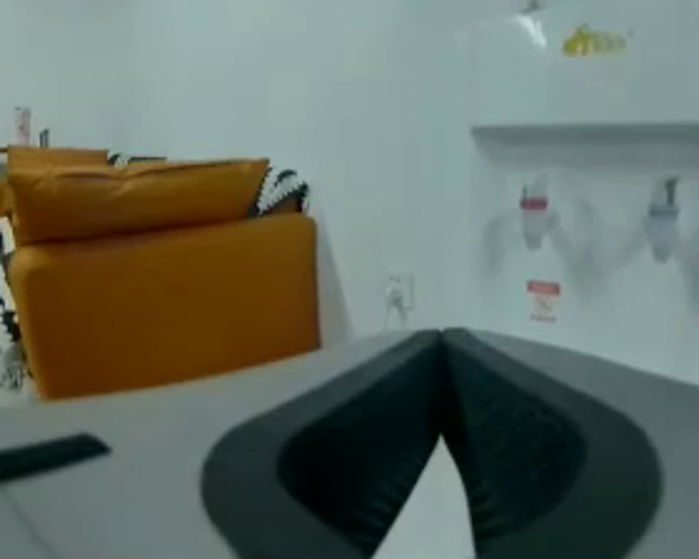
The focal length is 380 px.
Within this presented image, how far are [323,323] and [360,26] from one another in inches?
31.94

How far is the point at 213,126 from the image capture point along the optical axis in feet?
4.208

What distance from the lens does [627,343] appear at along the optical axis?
31.2cm

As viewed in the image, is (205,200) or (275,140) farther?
(275,140)

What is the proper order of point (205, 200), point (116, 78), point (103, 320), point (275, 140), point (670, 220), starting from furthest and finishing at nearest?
point (116, 78) > point (275, 140) > point (205, 200) > point (103, 320) > point (670, 220)

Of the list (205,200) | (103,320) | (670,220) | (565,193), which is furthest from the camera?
(205,200)

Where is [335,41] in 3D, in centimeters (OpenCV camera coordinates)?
(-5.9, -59.2, 83.5)

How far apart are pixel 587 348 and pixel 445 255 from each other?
47.8 cm

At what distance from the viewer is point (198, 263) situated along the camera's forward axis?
80.8 cm

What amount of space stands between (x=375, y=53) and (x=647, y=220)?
2.393 feet

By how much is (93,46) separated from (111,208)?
8.725 feet

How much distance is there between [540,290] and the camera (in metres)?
0.356

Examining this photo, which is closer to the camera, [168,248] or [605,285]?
[605,285]

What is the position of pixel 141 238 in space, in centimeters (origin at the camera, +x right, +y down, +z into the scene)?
(-40.4, -5.9, 72.4)

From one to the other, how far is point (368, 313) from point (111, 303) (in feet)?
1.882

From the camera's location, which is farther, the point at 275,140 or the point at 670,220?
the point at 275,140

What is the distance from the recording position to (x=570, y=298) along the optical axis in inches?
13.29

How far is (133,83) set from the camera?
175.5 centimetres

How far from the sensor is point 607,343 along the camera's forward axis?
1.066 ft

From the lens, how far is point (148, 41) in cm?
158.6

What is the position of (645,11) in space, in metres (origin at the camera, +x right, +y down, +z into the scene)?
(0.231, -0.197, 0.183)

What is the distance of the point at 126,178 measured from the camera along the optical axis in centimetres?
67.0

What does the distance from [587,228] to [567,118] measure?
0.108m
